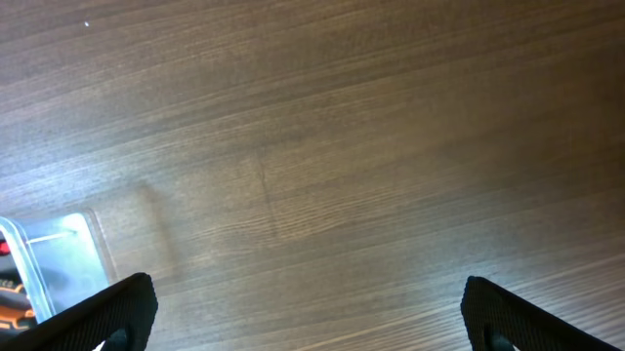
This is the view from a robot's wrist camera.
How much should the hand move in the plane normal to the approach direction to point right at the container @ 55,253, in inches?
left by 10.9 in / down by 5.8 in
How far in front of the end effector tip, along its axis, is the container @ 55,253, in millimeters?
200 mm
